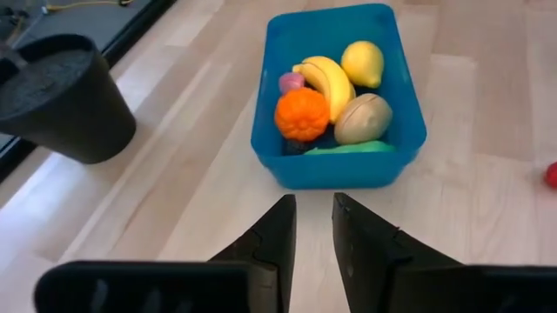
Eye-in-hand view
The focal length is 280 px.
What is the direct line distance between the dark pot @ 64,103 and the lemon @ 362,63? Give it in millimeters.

Around 272mm.

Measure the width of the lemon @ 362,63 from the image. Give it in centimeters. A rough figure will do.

Around 4cm.

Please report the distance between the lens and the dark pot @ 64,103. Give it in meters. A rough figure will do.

Around 0.24m.

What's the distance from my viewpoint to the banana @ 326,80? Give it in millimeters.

Around 279mm.

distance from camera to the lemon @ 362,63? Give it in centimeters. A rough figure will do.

Around 28cm.

